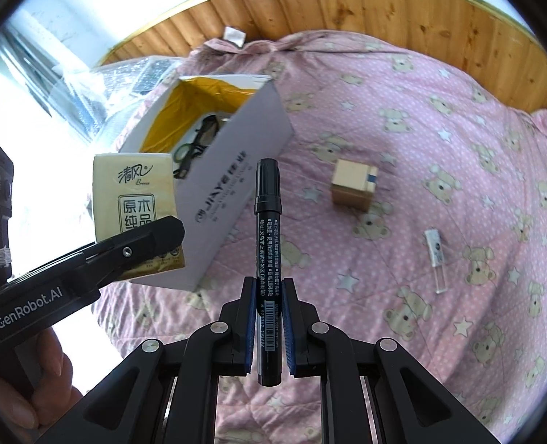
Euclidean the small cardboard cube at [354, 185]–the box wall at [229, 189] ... 6.2 inches
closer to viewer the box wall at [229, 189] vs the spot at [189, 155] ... The box wall at [229, 189]
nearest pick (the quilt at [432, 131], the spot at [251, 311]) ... The spot at [251, 311]
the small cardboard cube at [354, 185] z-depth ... 9.7 inches
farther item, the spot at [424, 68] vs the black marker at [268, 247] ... The spot at [424, 68]
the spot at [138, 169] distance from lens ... 4.4 inches
